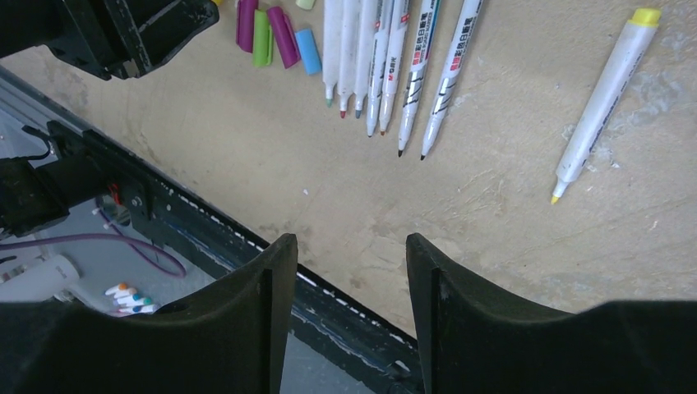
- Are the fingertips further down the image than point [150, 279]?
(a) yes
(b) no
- b
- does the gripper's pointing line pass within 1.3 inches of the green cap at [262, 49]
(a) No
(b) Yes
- a
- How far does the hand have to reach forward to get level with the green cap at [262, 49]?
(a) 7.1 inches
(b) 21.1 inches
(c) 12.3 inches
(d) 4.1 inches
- a
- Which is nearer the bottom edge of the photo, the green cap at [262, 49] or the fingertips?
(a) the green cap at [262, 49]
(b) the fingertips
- b
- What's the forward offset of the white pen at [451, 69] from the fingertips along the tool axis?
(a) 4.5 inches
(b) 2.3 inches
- a
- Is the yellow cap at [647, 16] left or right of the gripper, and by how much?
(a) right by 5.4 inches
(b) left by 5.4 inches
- a
